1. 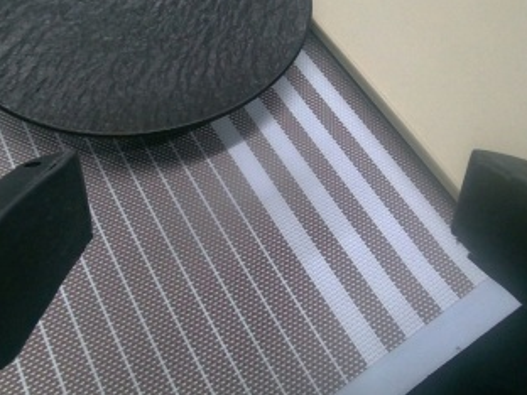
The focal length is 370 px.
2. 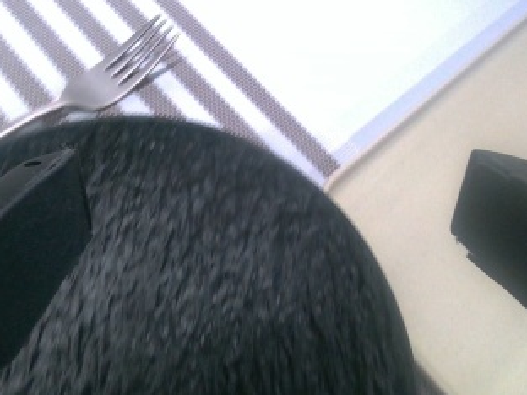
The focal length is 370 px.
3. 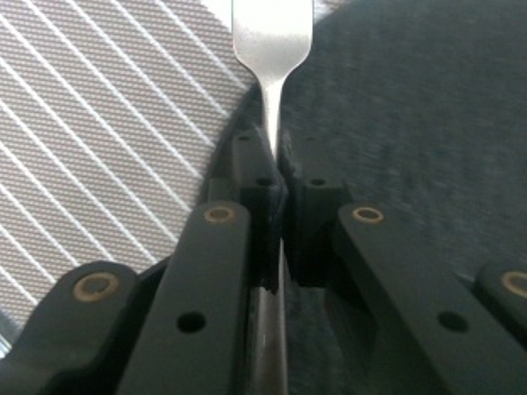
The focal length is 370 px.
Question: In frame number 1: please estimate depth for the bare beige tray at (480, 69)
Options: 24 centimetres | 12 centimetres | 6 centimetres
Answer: 24 centimetres

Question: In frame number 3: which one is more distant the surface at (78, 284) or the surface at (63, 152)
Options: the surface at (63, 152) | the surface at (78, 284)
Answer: the surface at (63, 152)

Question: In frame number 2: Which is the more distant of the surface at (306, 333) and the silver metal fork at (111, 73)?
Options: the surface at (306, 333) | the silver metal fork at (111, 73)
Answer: the silver metal fork at (111, 73)

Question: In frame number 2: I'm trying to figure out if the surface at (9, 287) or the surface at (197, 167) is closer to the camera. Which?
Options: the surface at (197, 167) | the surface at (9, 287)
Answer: the surface at (9, 287)

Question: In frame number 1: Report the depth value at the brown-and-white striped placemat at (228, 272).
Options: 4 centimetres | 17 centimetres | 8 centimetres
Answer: 17 centimetres

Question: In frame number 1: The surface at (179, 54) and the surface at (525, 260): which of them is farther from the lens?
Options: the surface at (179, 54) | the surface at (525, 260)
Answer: the surface at (179, 54)

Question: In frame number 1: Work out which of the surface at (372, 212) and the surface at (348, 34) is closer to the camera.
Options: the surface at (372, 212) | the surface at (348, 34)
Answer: the surface at (372, 212)

